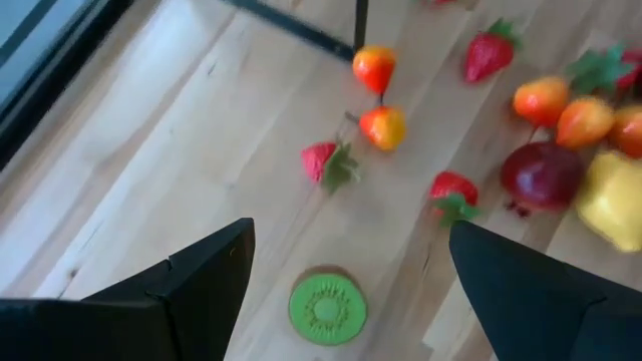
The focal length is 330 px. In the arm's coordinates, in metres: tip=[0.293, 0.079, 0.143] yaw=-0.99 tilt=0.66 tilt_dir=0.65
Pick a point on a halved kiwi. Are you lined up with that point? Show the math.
Halved kiwi: pixel (328, 307)
Spot straight below the gripper: (347, 266)
Offset right in the image ≈ -0.013 m
Offset up in the image ≈ -0.026 m
Image right, in the arm's axes = (cos(yaw), sin(yaw)) = (cos(-0.99), sin(-0.99)) = (0.549, -0.836)
Image up, in the arm's axes = (-sin(yaw), cos(yaw)) = (0.836, 0.549)
Move = offset right × image right + offset up × image up = -0.013 × (0.549, -0.836) + (-0.026) × (0.836, 0.549) = (-0.029, -0.003) m
Goal = tip + move = (0.293, 0.079) + (-0.029, -0.003) = (0.264, 0.076) m
Distance to move = √((-0.029)² + (-0.003)²) = 0.029 m
Lined up (within 0.02 m)? 0.029 ≥ 0.02, so no
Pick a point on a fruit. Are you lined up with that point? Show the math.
Fruit: pixel (587, 120)
Spot straight below the gripper: (347, 266)
Offset right in the image ≈ 0.169 m
Offset up in the image ≈ 0.096 m
Image right, in the arm's axes = (cos(yaw), sin(yaw)) = (cos(-0.99), sin(-0.99)) = (0.549, -0.836)
Image up, in the arm's axes = (-sin(yaw), cos(yaw)) = (0.836, 0.549)
Move = offset right × image right + offset up × image up = 0.169 × (0.549, -0.836) + 0.096 × (0.836, 0.549) = (0.173, -0.089) m
Goal = tip + move = (0.293, 0.079) + (0.173, -0.089) = (0.466, -0.010) m
Distance to move = √(0.173² + (-0.089)²) = 0.195 m
Lined up (within 0.02 m)? 0.195 ≥ 0.02, so no
